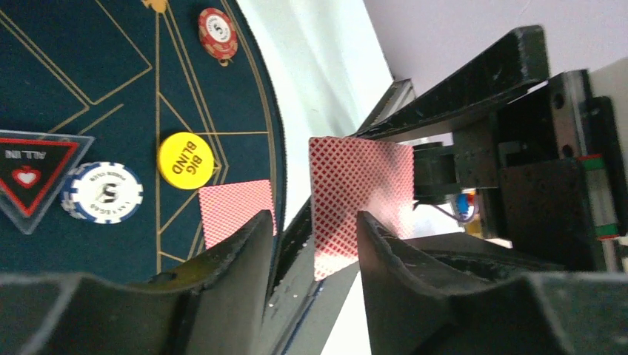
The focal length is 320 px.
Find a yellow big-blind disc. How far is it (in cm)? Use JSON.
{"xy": [185, 160], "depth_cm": 27.6}
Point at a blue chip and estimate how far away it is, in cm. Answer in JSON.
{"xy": [101, 192], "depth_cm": 20.1}
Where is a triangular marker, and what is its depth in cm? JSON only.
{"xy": [29, 170], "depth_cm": 19.2}
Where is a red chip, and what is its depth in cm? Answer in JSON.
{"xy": [218, 31], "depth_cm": 31.1}
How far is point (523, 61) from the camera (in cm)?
11.3
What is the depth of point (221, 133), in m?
0.315
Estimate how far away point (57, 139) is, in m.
0.205
